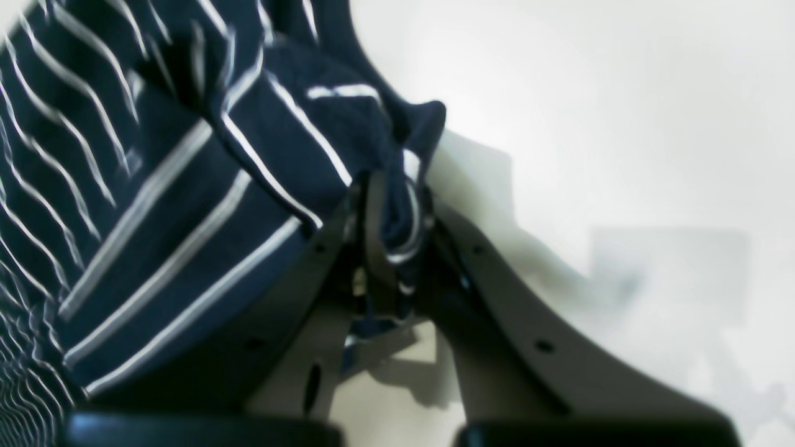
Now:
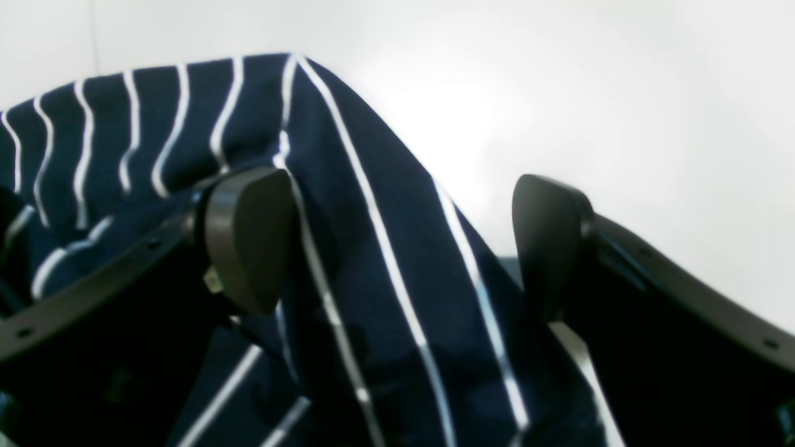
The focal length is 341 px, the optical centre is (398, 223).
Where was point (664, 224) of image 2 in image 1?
out of view
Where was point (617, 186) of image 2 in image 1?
out of view
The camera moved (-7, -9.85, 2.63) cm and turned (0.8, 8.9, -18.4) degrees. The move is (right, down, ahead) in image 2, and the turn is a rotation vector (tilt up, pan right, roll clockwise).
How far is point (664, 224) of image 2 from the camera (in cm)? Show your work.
Same point in image 1: out of view, so can't triangulate
Depth ≈ 11.7 cm
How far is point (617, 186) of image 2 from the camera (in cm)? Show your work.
Same point in image 1: out of view, so can't triangulate
Depth ≈ 11.9 cm
